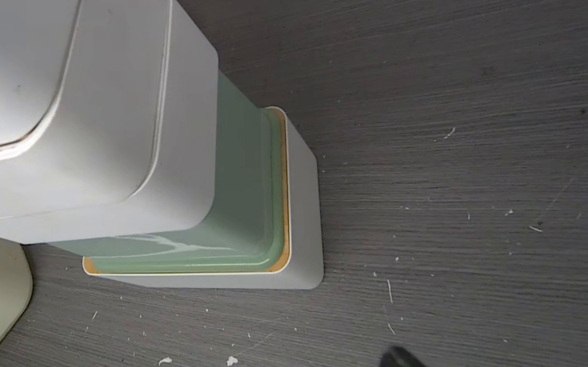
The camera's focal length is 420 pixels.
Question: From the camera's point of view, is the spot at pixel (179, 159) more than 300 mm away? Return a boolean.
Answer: false

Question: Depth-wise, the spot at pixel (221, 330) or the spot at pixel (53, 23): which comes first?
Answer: the spot at pixel (53, 23)

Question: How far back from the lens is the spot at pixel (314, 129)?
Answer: roughly 451 mm

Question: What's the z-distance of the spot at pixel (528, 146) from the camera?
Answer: roughly 383 mm

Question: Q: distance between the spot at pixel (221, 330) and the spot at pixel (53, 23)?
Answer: roughly 351 mm

